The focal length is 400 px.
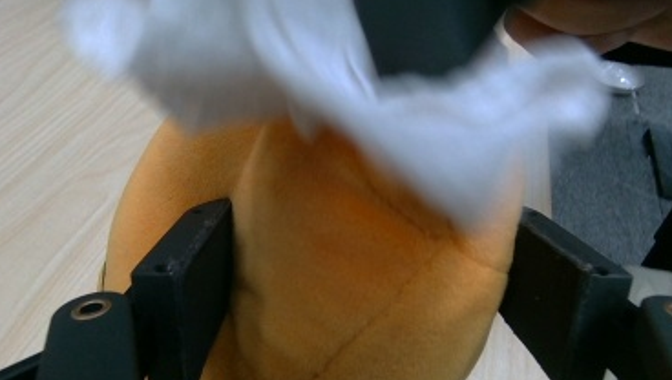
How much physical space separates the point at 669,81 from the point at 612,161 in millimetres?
533

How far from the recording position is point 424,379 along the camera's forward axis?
7.4 centimetres

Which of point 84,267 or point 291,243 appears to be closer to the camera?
point 291,243

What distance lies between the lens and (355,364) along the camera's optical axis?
0.237 feet

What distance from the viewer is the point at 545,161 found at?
0.768 feet

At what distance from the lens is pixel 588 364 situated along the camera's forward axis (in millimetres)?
68

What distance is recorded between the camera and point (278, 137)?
7.7cm

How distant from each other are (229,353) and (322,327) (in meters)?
0.02

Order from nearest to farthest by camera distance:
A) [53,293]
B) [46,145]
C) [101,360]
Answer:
[101,360] < [53,293] < [46,145]

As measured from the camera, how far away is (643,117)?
4.132ft

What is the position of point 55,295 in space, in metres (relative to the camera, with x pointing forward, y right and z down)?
(0.171, -0.126, 0.047)

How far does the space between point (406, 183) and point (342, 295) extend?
24mm

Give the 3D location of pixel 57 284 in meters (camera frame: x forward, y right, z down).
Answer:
(0.174, -0.128, 0.043)

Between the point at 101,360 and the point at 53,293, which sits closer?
the point at 101,360

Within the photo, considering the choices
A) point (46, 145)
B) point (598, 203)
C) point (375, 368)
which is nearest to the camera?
point (375, 368)

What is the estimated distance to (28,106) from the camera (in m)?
0.26

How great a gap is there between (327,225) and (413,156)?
0.02 metres

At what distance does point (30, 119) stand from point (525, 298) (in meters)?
0.30

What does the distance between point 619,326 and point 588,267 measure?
0.039 ft

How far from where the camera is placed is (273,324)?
0.253 ft

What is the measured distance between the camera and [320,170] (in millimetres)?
74

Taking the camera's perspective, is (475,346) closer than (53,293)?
Yes

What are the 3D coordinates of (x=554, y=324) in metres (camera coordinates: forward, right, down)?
(0.070, 0.038, 0.024)
